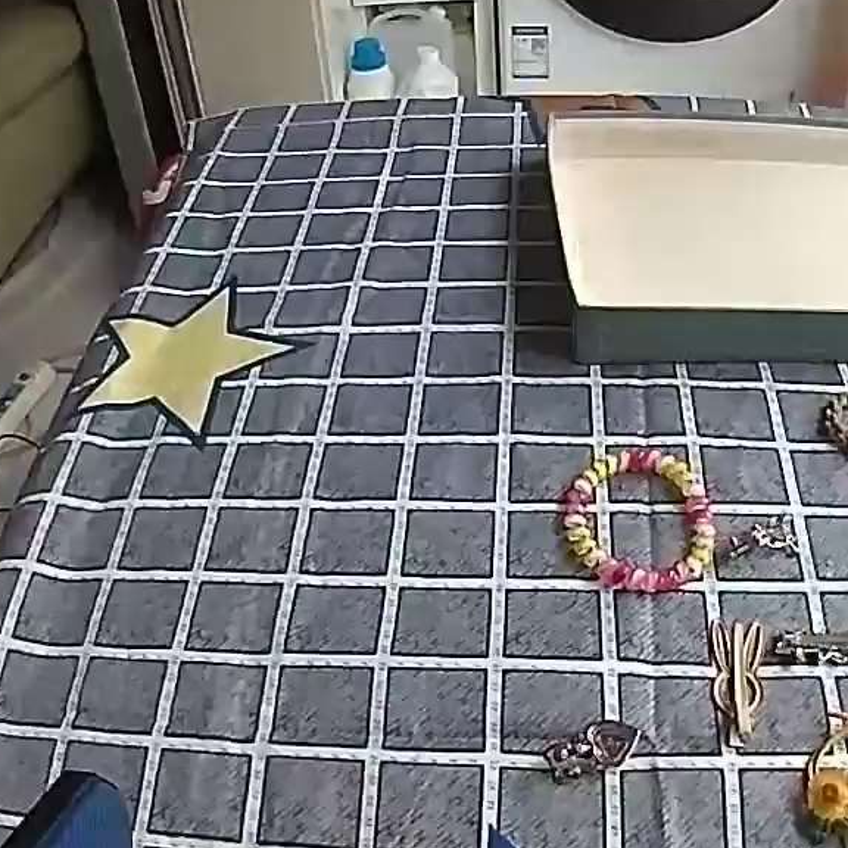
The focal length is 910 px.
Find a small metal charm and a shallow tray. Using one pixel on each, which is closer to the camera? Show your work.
Small metal charm: pixel (607, 744), depth ≈ 32.1 cm
Shallow tray: pixel (713, 239), depth ≈ 51.0 cm
Depths: 32.1 < 51.0
Closer to the camera: small metal charm
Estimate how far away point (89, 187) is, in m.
1.55
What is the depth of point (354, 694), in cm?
33.8
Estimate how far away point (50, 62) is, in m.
1.13
